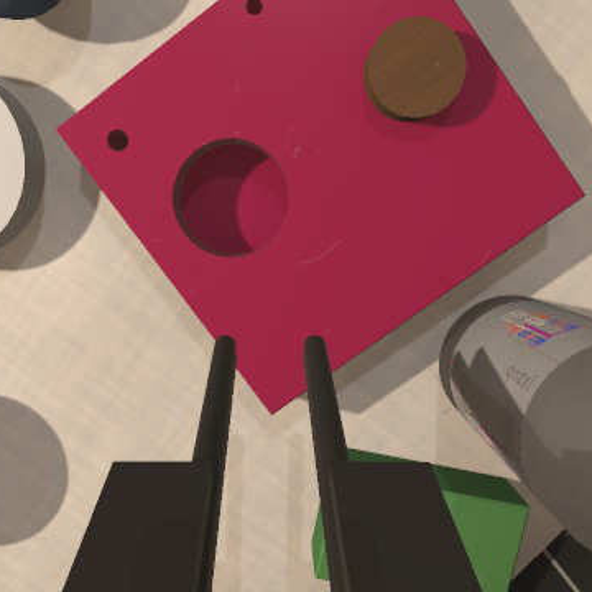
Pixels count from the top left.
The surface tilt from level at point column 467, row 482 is 90°.
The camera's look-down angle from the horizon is 82°.
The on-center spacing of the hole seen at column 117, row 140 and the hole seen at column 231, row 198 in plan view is 0.040 m.
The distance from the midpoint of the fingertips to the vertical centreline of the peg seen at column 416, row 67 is 0.086 m.
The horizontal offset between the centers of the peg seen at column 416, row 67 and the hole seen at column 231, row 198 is 0.066 m.
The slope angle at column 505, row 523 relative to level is 0°.
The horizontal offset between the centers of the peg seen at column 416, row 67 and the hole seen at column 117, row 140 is 0.092 m.
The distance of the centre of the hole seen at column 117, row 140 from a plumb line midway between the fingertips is 0.074 m.
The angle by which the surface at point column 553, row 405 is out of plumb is 2°.
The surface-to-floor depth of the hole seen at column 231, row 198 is 0.017 m.
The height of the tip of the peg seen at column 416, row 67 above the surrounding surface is 0.010 m.
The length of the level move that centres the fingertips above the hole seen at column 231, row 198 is 0.040 m.
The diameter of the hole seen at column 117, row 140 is 0.007 m.
